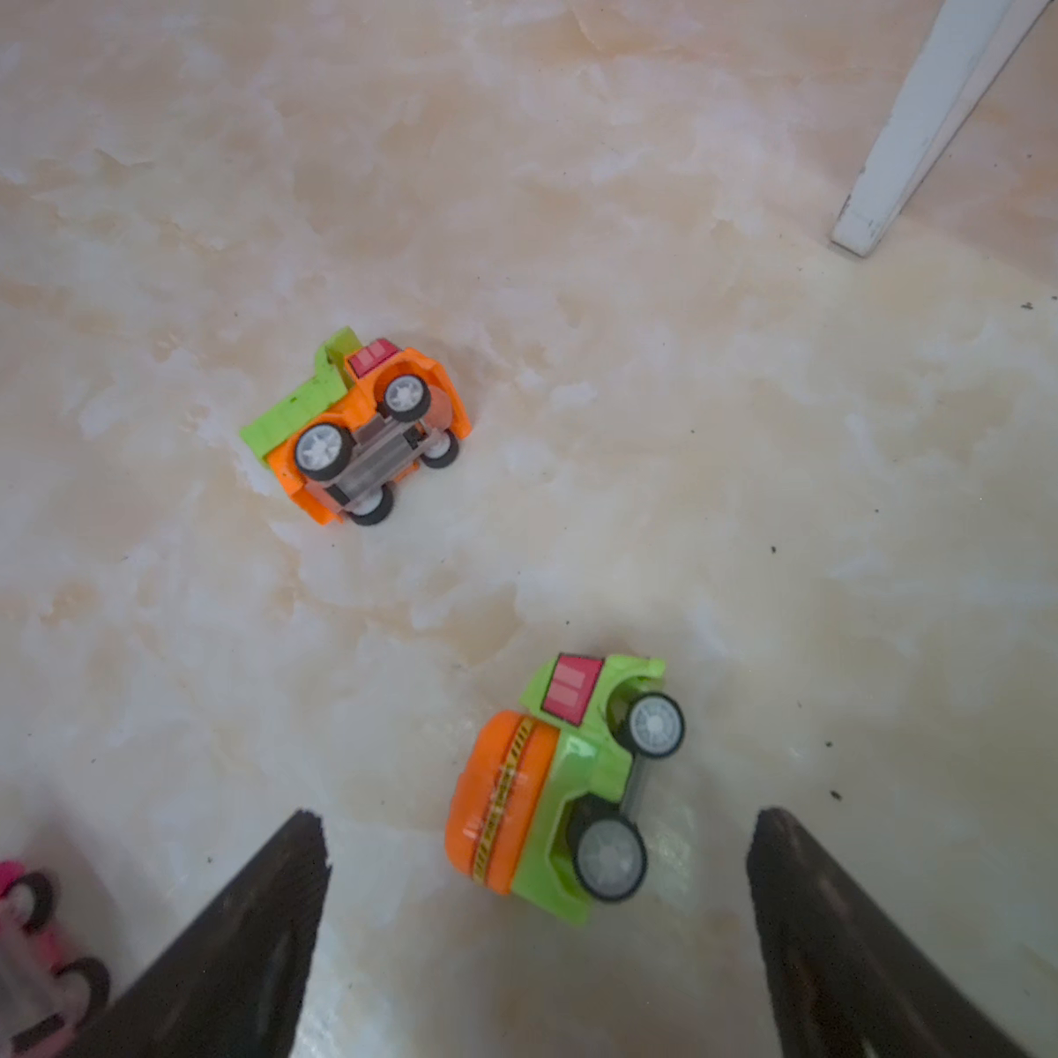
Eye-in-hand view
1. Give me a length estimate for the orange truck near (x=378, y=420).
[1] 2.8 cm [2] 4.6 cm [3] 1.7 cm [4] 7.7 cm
2
